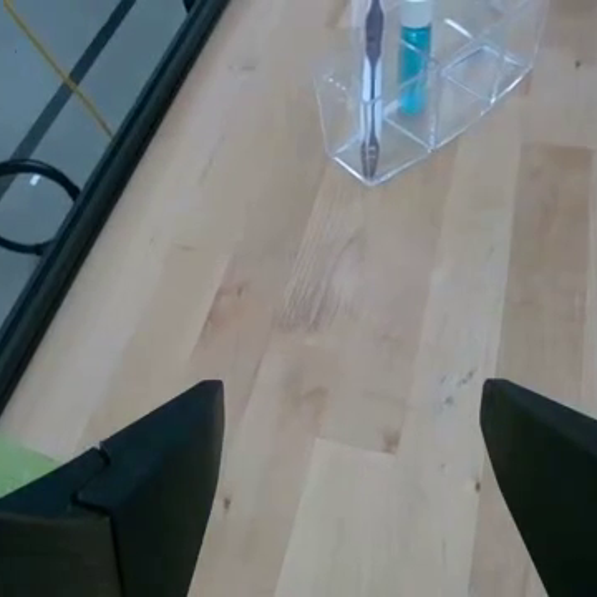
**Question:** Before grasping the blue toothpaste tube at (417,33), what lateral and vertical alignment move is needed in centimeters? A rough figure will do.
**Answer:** Right: 7 cm; up: 10 cm

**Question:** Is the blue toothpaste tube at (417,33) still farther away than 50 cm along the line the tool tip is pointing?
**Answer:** No

